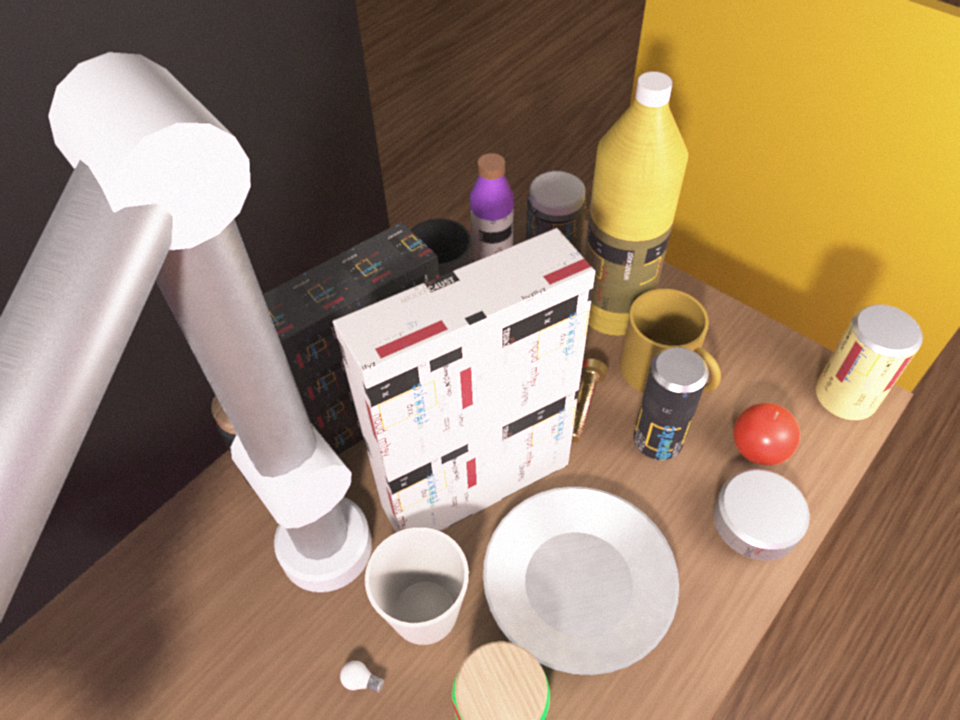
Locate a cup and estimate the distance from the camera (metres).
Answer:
(418, 583), 0.749 metres

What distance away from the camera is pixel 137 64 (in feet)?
1.254

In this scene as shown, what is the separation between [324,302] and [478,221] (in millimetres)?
290

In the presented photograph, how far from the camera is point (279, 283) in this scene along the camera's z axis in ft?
4.203

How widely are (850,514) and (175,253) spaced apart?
55.20 inches

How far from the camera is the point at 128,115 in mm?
351

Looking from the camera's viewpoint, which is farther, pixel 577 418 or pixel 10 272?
pixel 10 272

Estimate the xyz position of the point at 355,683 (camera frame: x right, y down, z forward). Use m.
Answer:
(-0.108, 0.280, 0.681)

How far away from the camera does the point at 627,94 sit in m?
2.269

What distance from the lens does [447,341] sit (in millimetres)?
561

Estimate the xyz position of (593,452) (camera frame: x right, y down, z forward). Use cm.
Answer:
(12.1, 9.8, 83.6)

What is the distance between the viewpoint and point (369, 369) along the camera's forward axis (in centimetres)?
53.9

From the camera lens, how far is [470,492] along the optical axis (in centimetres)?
75.6

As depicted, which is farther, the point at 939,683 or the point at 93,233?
the point at 939,683

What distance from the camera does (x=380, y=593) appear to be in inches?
27.32

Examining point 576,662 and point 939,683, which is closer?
point 576,662

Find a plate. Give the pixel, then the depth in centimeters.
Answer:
(581, 580), 74.8 centimeters

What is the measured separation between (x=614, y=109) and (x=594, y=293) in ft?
4.917

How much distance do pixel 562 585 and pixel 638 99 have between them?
1.500 feet
